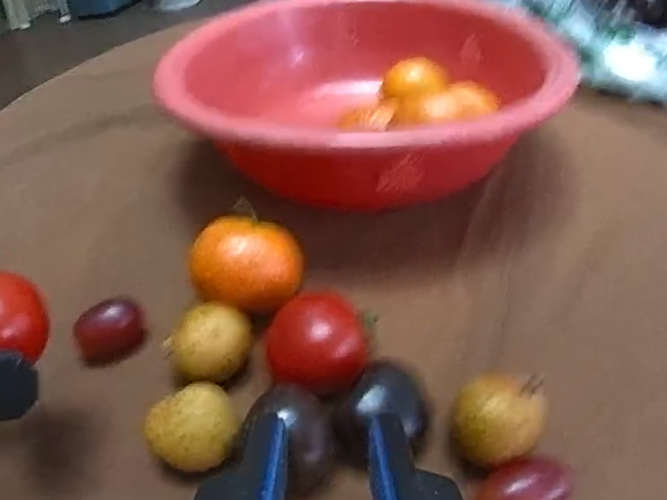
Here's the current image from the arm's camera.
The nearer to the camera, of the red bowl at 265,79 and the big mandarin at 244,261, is the big mandarin.
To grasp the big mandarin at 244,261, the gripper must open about 4.0 cm.
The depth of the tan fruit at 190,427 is 14.7 cm.
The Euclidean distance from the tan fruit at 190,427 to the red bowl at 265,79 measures 22.0 cm.
